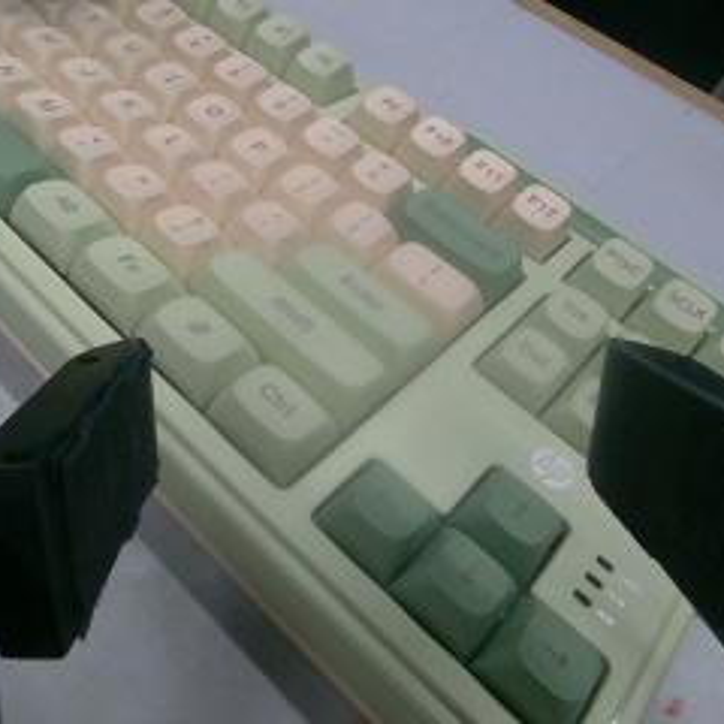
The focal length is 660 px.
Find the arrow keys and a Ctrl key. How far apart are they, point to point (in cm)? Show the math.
Arrow keys: at (469, 568), depth ≈ 11.7 cm
Ctrl key: at (276, 411), depth ≈ 13.0 cm
Difference across the image ≈ 4.5 cm
Depth difference = 13.0 - 11.7 = 1.3 cm
Distance = √(difference across the image² + depth difference²) = √(4.5² + 1.3²) = 4.7 cm
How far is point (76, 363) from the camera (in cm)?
8.9
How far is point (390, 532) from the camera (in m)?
0.119
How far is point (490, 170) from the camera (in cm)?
18.9
